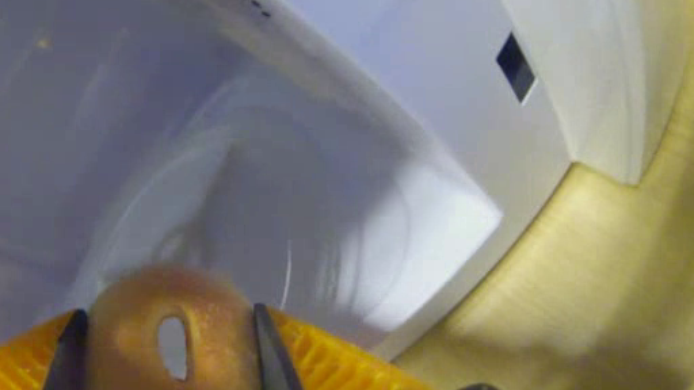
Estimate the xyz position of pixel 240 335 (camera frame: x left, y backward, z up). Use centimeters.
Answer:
(2.8, -12.4, -4.9)

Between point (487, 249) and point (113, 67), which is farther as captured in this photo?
point (113, 67)

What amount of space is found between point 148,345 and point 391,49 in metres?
0.106

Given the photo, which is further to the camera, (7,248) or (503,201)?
(7,248)

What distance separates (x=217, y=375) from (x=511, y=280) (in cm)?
12.1

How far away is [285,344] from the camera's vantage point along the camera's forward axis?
0.389 feet

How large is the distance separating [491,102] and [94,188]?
0.212 metres

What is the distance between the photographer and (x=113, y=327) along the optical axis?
0.349 ft

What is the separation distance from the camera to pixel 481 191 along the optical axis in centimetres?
13.5

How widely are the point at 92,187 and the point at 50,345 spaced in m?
0.149

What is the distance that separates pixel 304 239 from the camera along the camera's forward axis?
0.585 feet

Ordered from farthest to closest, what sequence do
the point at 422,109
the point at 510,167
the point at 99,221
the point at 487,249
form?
the point at 99,221, the point at 487,249, the point at 510,167, the point at 422,109

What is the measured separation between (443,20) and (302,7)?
34 mm

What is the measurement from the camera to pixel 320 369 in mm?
108

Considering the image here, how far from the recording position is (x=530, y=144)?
0.128 metres

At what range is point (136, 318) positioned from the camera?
109 mm

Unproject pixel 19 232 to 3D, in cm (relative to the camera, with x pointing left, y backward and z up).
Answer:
(18.7, -20.2, -3.3)

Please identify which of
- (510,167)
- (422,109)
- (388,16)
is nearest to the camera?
(388,16)

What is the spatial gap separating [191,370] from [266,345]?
23 mm

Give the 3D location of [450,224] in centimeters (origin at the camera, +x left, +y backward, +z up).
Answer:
(-3.7, -15.0, -1.2)

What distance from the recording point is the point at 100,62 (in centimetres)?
17.4

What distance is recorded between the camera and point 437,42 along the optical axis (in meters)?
0.089

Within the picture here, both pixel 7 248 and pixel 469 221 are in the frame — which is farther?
pixel 7 248
